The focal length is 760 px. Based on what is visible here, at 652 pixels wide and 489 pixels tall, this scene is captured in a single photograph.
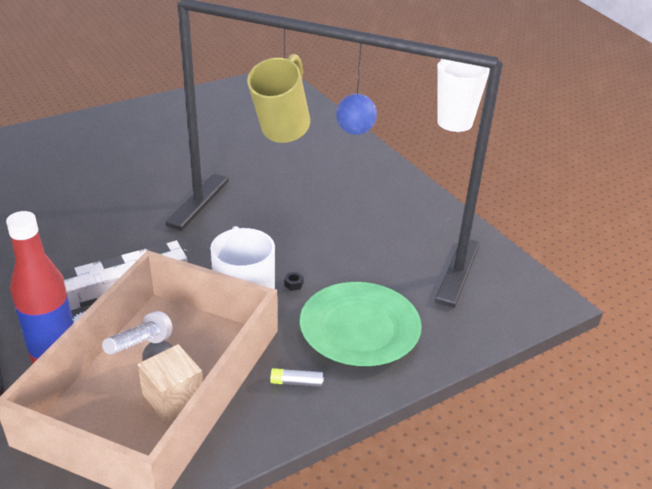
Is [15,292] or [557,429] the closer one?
[15,292]

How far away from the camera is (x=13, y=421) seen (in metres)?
0.84

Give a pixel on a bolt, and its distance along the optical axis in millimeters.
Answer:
(148, 330), 921 millimeters

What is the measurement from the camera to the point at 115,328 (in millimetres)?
1013

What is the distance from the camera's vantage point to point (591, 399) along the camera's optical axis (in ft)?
6.22

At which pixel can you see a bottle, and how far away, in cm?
(37, 288), 86.9 cm

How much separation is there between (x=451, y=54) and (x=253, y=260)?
1.334 ft

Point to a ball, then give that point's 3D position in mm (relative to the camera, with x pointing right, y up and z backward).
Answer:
[356,114], at (42, 177, -1036)

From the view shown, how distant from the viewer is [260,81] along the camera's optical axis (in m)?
1.08

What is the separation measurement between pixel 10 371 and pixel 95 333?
0.387 ft

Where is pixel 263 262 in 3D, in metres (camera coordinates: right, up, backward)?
(-0.084, -0.024, -1.028)

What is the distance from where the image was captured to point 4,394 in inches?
33.08

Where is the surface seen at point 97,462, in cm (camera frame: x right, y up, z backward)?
(-24.6, -23.5, -81.6)

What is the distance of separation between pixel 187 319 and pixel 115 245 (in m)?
0.21

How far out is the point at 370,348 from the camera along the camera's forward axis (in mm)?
1017

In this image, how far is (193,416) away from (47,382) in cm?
19.3

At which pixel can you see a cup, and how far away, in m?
(459, 94), 0.980 m

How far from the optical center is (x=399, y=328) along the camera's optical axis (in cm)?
104.4

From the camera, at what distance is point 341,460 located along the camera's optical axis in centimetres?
172.5

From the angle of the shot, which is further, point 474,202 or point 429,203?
point 429,203

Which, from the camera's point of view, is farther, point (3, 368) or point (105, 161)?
point (105, 161)
